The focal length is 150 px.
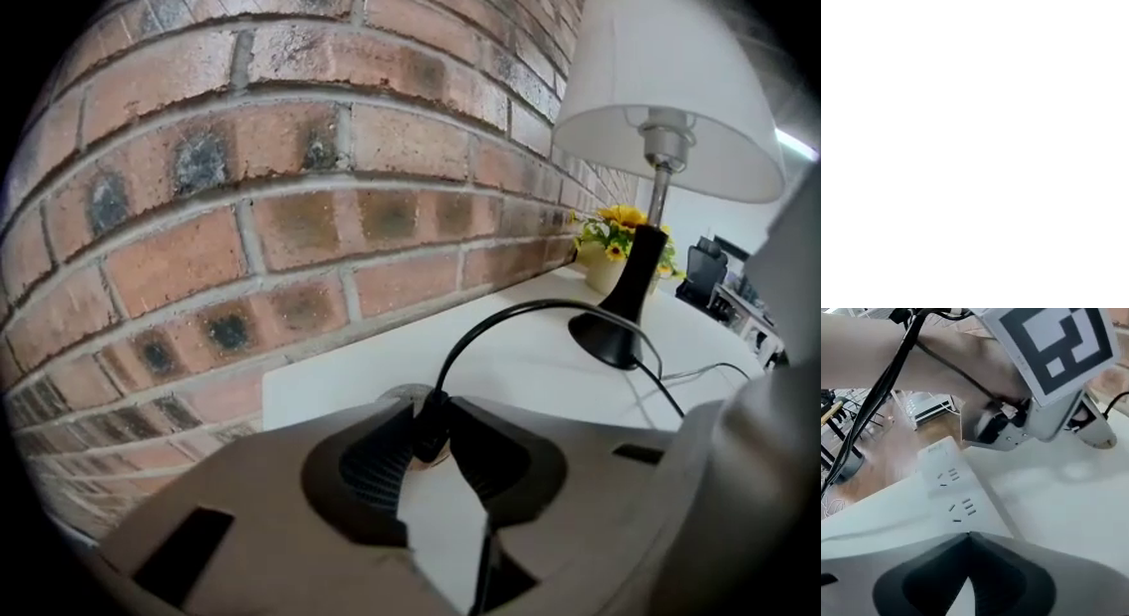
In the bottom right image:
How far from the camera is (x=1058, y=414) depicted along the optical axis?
0.108m

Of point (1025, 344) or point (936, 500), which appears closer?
point (1025, 344)

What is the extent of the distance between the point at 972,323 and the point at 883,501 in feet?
2.195

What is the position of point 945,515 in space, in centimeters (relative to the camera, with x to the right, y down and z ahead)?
(-2.6, 4.8, 12.9)

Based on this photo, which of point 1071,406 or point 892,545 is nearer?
point 1071,406

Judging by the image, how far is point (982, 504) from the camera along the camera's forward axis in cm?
12.7

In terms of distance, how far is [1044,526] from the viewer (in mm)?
124

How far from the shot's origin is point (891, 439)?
5.911 feet

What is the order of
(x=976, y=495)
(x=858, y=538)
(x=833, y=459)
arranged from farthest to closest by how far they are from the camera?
(x=833, y=459), (x=858, y=538), (x=976, y=495)

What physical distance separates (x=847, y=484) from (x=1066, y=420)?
2.091 m

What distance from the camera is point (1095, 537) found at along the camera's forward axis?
104 mm

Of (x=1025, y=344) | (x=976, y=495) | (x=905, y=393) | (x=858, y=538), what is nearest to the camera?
(x=1025, y=344)

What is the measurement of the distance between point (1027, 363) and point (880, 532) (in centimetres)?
23.1

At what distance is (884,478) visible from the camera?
135.2cm

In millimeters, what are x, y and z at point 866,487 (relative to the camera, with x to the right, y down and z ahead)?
(-1115, 270, 1329)

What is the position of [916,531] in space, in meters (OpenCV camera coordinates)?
(-0.064, 0.078, 0.153)

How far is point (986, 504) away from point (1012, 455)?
0.085 metres

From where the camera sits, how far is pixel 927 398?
190.9 cm

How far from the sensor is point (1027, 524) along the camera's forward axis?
130 millimetres

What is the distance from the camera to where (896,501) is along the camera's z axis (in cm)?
18.9

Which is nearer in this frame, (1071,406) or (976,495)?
(1071,406)

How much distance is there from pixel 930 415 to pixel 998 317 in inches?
74.93

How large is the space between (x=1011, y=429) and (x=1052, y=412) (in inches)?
1.68
